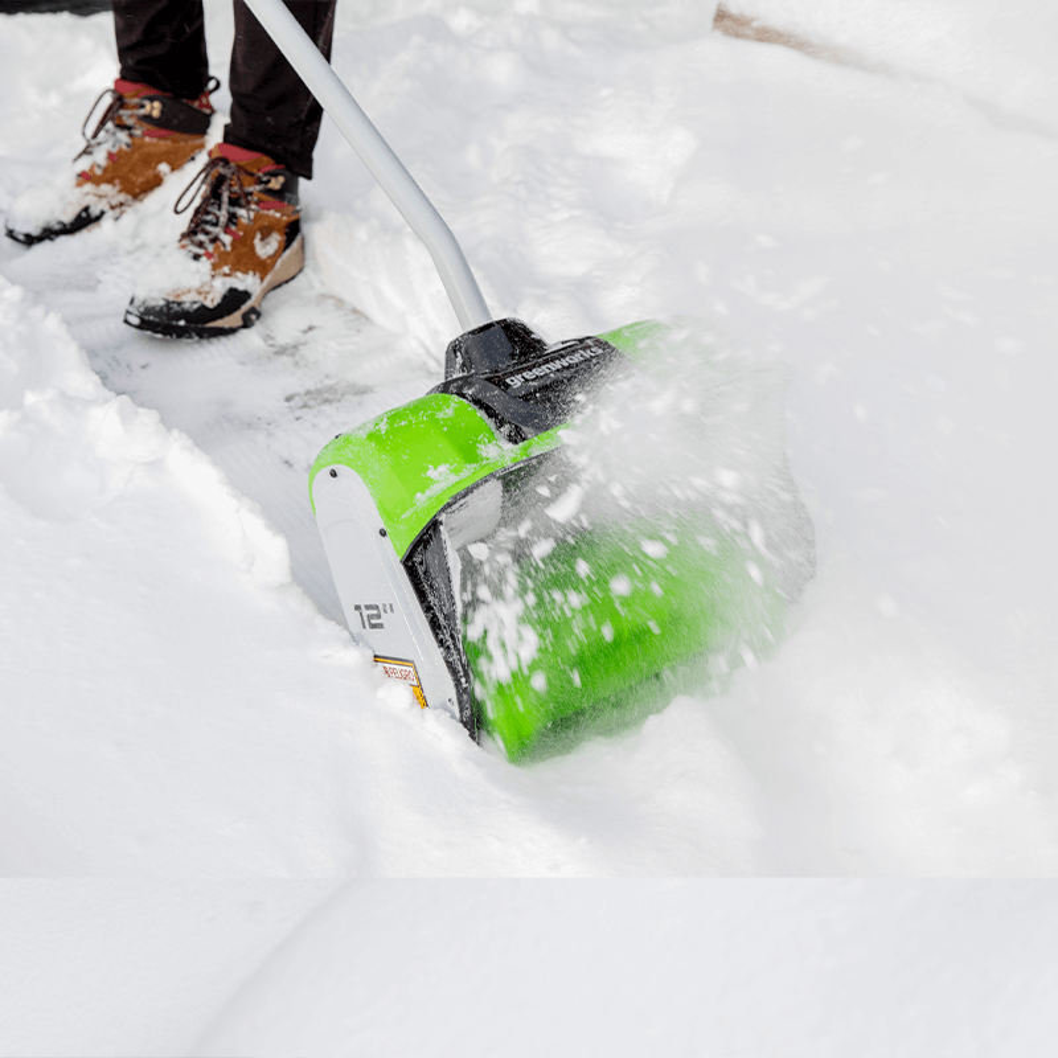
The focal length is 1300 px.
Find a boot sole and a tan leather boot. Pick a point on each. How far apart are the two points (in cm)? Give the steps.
Boot sole: pixel (238, 315), depth ≈ 154.7 cm
Tan leather boot: pixel (226, 249), depth ≈ 156.0 cm
Difference across the image ≈ 8.3 cm
Depth difference = 156.0 - 154.7 = 1.3 cm
Straight-line distance = sqrt(difference across the image^2 + depth difference^2) = sqrt(8.3^2 + 1.3^2) = 8.4 cm
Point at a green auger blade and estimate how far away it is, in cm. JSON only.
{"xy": [612, 630], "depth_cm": 109.5}
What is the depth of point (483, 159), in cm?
179.5
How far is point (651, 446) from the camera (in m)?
1.16
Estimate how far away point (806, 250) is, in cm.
155.4
